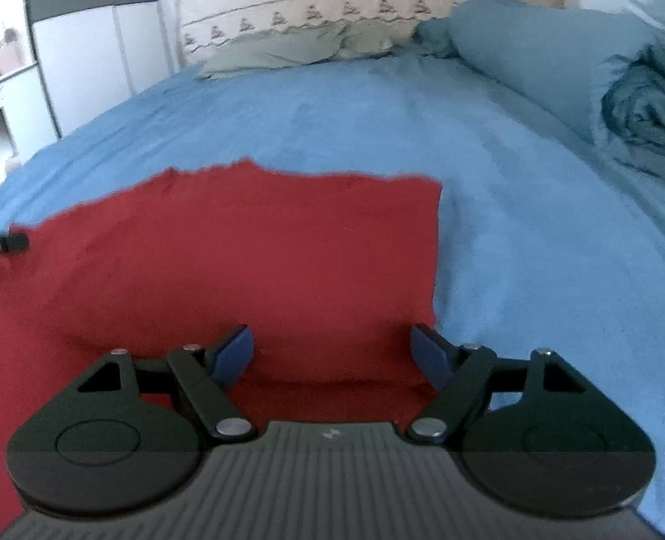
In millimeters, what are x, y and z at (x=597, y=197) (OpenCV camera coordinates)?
(258, -69, 244)

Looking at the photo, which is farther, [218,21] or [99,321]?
[218,21]

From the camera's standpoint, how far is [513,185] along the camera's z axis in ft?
0.878

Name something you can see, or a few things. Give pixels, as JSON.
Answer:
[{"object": "rolled blue blanket", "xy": [641, 107]}]

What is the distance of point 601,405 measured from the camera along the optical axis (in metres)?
0.053

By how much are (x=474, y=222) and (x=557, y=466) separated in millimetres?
216

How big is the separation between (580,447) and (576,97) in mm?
451

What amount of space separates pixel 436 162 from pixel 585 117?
0.780ft

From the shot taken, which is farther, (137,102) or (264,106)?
(137,102)

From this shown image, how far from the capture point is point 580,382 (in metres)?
0.066

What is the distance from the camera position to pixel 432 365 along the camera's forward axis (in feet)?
0.364

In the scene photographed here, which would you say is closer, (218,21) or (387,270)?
(387,270)

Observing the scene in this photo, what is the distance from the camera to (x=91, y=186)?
15.87 inches

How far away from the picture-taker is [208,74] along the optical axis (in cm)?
98.5

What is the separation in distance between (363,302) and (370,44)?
1.088 meters

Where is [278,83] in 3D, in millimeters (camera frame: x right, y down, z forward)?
(-132, -458, 723)

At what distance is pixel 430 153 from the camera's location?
12.93 inches

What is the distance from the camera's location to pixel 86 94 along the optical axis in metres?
0.954
